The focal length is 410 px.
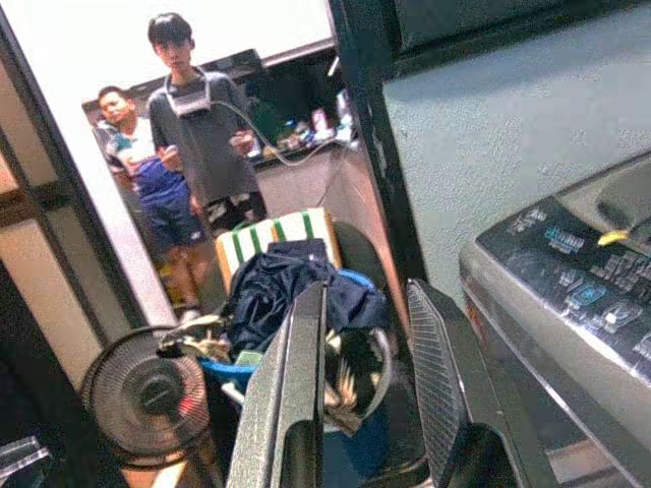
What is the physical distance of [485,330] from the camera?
0.424 meters

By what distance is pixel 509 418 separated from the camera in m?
0.067

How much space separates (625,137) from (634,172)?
21.3 cm

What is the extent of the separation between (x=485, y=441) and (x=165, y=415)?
110.8 cm

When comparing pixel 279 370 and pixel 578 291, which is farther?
pixel 578 291

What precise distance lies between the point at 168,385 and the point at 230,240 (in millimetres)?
424

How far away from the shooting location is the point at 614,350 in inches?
10.11

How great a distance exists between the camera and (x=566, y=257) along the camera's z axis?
14.24 inches

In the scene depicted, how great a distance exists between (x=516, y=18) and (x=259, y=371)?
63.4 cm

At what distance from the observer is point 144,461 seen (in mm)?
953

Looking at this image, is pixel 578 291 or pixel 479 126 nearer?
pixel 578 291

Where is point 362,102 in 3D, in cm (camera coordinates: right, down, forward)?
(5.3, -19.5, 58.7)

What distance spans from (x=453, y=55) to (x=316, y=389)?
1.960 ft

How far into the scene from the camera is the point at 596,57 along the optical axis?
1.911 ft

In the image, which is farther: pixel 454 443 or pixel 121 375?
pixel 121 375

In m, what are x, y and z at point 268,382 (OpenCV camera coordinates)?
(-0.010, 0.026, 0.074)

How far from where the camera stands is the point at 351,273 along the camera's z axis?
81.6cm

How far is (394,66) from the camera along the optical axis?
570mm

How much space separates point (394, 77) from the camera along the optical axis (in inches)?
22.63

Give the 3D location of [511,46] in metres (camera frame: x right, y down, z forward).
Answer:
(0.257, -0.267, 0.571)

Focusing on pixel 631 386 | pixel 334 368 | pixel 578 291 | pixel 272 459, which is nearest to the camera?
pixel 272 459

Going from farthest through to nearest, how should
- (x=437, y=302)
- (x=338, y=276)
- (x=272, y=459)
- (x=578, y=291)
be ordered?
(x=338, y=276), (x=578, y=291), (x=437, y=302), (x=272, y=459)

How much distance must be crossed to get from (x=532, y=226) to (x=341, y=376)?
0.305 metres
